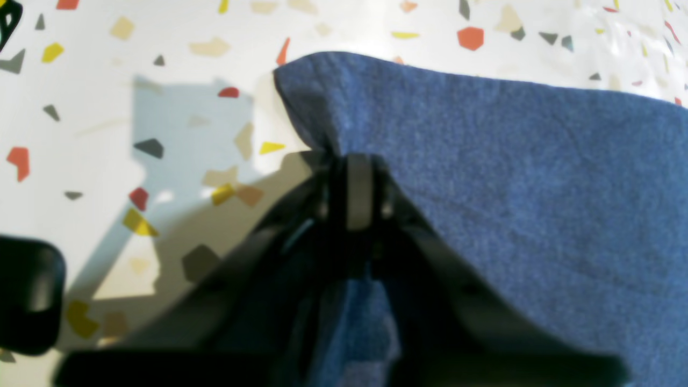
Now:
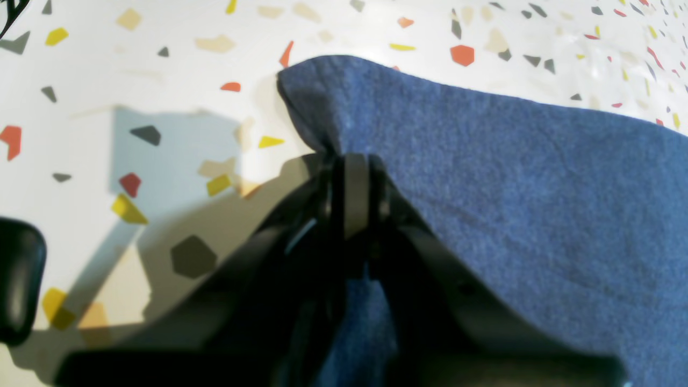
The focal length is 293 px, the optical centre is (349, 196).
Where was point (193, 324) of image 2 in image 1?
on the gripper
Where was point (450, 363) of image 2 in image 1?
on the gripper
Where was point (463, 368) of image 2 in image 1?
on the gripper
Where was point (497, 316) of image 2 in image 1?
on the gripper
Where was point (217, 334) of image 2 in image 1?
on the gripper
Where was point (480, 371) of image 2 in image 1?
on the gripper
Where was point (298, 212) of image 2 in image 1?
on the gripper
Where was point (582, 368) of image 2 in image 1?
on the gripper
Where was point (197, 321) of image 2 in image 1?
on the gripper
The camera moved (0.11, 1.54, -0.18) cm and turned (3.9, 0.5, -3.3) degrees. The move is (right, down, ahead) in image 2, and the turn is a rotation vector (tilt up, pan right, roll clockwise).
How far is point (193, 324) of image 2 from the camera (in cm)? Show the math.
In image 1: it moves with the camera, so can't triangulate
Estimated depth ~ 5.4 cm
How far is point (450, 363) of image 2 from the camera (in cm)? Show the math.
In image 1: it moves with the camera, so can't triangulate
Estimated depth ~ 4.0 cm
